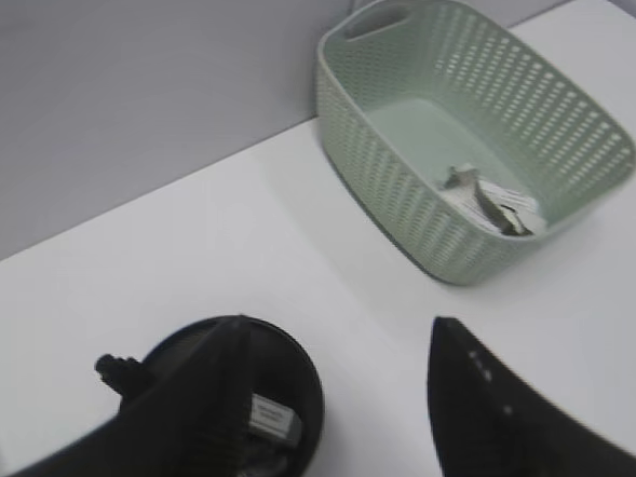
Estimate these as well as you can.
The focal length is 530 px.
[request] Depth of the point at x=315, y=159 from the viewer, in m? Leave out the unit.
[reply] 0.412
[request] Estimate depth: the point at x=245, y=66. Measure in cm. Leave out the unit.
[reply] 34.3
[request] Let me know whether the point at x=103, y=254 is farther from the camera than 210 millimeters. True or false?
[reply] true
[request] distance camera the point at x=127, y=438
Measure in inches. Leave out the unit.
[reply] 2.9
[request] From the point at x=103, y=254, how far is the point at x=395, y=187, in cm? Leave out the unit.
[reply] 19.4
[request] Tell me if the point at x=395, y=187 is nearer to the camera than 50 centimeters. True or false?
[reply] true
